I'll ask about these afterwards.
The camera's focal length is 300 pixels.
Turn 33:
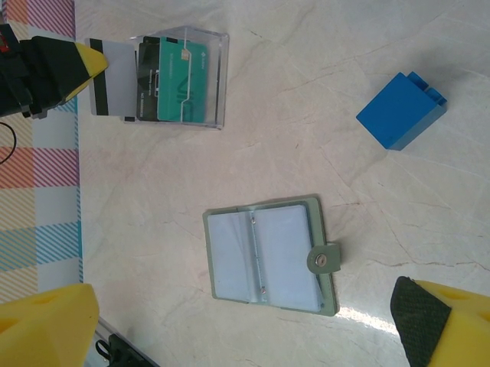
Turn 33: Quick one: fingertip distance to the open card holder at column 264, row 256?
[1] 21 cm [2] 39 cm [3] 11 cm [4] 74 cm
1
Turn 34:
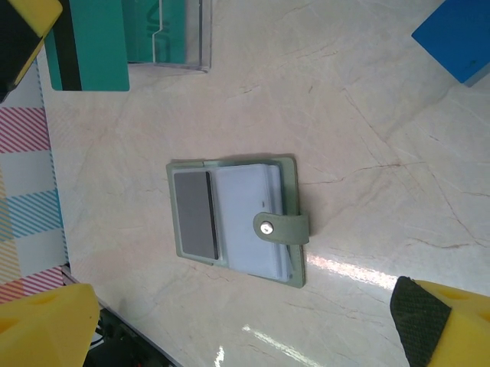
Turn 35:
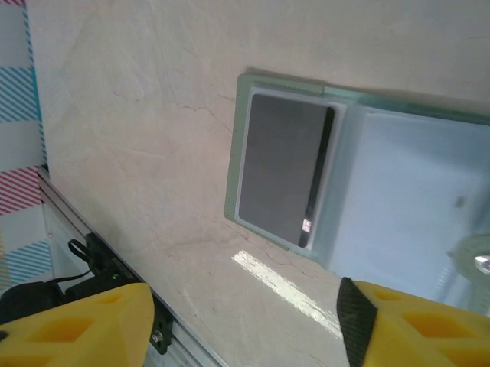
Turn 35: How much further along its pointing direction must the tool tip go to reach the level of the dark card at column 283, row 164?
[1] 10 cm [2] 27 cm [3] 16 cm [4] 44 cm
1
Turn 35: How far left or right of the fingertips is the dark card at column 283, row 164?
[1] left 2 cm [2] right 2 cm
2
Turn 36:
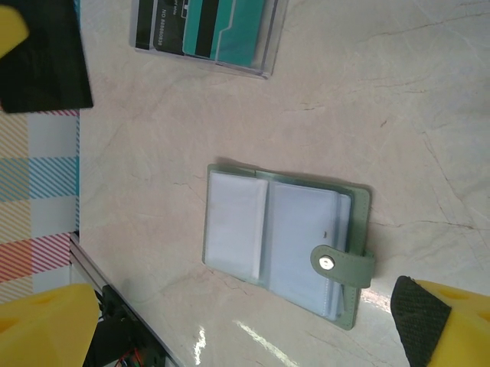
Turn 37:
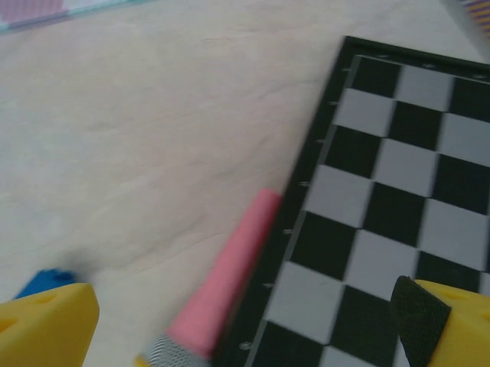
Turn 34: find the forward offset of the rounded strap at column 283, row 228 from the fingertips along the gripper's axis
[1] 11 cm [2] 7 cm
1
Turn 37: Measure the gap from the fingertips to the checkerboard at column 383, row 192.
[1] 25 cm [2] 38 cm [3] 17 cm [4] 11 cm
3
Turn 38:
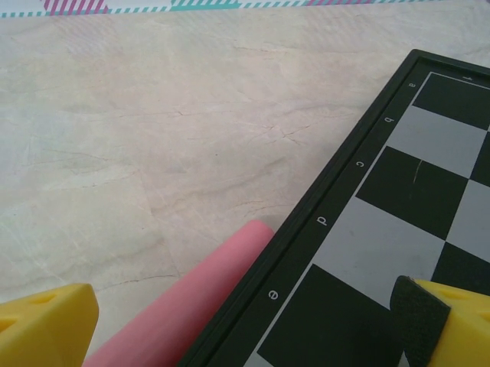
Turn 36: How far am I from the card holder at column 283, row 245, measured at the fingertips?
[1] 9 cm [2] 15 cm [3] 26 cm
2
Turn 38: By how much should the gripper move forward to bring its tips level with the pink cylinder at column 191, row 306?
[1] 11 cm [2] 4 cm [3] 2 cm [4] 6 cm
3
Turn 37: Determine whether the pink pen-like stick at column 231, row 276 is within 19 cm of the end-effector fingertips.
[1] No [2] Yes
2
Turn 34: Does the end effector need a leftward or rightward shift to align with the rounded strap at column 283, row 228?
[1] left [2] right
2
